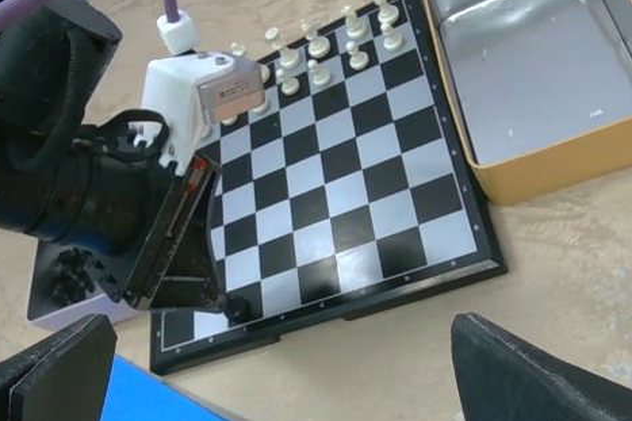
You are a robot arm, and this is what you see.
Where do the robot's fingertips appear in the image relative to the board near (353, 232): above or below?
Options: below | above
below
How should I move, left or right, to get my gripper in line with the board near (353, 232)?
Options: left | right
right
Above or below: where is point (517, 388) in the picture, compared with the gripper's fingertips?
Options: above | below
below
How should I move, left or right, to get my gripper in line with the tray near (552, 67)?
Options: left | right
right
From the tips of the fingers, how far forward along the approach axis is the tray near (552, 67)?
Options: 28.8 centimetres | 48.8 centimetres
28.8 centimetres
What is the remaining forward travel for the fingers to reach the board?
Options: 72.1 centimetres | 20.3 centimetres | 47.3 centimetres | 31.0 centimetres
20.3 centimetres
